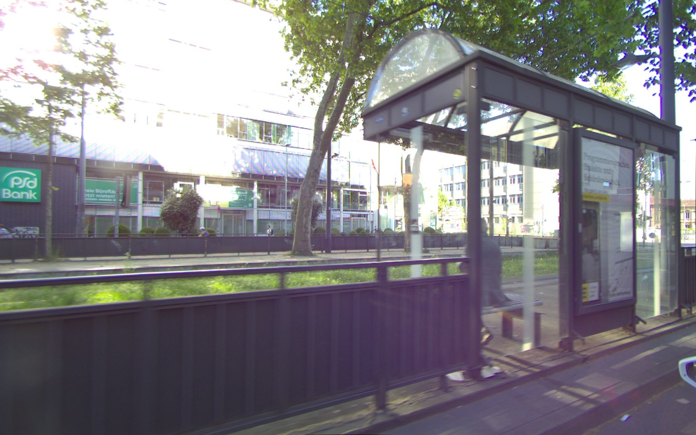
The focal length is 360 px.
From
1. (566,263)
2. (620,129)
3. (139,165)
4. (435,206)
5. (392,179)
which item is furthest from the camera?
(435,206)

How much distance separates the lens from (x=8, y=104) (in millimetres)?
11319

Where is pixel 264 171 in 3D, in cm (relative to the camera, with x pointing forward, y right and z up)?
(3959, -951, 517)

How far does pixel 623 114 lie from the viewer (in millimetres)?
4332

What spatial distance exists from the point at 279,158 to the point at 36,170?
21131 millimetres

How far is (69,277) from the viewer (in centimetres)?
927

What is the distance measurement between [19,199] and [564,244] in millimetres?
38798

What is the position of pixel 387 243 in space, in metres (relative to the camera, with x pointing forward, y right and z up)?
(20.82, 2.16, -1.32)

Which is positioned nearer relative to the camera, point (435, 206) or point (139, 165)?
point (139, 165)

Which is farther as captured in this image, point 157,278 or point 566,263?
point 157,278

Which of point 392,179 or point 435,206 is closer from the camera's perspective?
point 392,179

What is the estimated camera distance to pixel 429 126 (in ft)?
16.6

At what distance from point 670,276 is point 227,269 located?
409 inches

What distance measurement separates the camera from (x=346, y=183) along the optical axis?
1794 inches

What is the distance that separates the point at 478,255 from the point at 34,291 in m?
9.08

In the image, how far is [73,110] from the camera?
39.0 ft

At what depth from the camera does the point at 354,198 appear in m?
52.8

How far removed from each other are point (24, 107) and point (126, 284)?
7.66m

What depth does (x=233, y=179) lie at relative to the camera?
39.5m

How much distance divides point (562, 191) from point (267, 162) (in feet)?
125

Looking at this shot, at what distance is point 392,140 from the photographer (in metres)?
4.77

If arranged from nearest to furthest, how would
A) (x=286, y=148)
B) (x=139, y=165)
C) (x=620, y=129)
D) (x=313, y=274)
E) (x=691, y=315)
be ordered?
(x=620, y=129) < (x=691, y=315) < (x=313, y=274) < (x=139, y=165) < (x=286, y=148)

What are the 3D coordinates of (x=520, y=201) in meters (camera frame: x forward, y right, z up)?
(3.25, 1.55, 0.16)
